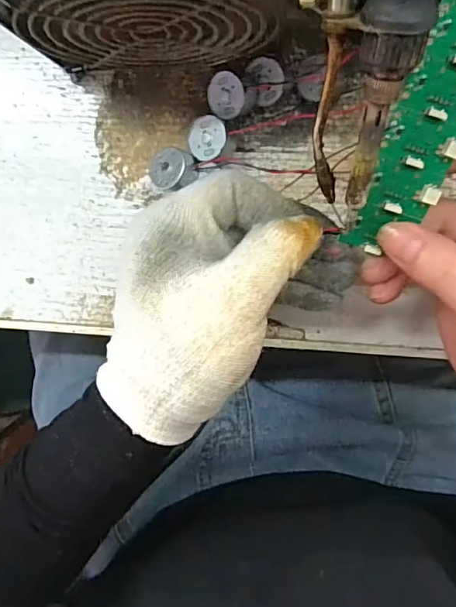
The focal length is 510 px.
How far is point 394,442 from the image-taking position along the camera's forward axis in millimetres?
401

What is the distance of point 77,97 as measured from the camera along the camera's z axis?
28.2 cm

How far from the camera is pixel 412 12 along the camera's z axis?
0.487 ft

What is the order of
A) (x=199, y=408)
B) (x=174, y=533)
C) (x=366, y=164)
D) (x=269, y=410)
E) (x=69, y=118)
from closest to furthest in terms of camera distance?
(x=366, y=164)
(x=199, y=408)
(x=69, y=118)
(x=174, y=533)
(x=269, y=410)

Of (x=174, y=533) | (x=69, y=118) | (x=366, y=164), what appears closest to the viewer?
(x=366, y=164)

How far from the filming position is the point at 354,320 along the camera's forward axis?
29.7 centimetres

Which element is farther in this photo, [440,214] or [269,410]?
[269,410]

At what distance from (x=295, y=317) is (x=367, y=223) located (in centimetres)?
9.1

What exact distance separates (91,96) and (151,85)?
0.04m

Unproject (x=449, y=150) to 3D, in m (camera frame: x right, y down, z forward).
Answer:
(0.087, -0.061, 0.200)

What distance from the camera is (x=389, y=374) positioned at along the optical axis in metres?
0.42

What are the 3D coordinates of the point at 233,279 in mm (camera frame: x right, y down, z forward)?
(2, -10, 197)

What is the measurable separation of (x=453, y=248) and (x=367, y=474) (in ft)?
0.88

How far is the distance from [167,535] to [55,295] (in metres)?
0.19

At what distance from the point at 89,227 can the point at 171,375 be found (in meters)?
0.13

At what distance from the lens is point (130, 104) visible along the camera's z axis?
0.923ft

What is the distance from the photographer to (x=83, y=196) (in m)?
0.29

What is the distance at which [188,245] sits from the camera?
20.8 cm

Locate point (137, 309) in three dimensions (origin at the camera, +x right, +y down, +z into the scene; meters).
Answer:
(-0.037, 0.002, 0.207)

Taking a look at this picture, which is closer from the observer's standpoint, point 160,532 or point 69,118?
point 69,118

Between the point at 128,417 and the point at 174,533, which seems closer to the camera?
the point at 128,417

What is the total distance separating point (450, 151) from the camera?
20.0 cm

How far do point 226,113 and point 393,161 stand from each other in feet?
0.33
